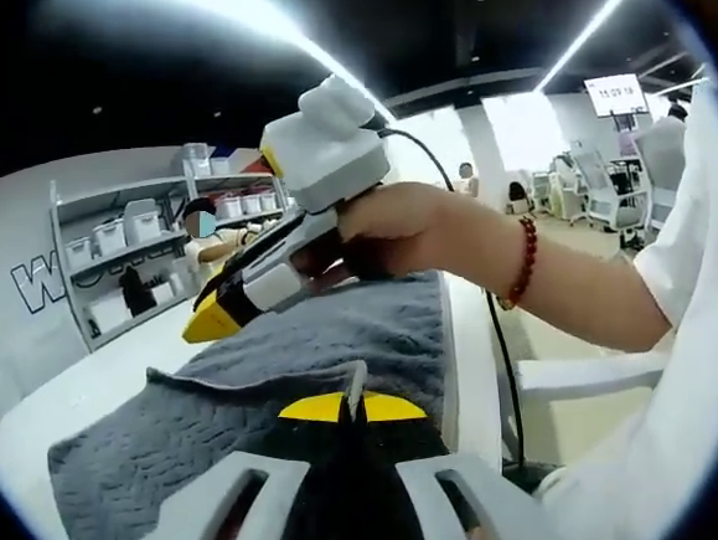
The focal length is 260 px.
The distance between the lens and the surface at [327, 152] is 0.137m.
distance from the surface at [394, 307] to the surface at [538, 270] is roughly 0.178m
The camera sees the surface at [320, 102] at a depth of 0.123m.
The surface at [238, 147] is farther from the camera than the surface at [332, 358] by 3.389m.
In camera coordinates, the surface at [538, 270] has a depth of 0.153m.
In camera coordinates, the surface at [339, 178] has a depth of 0.142m.
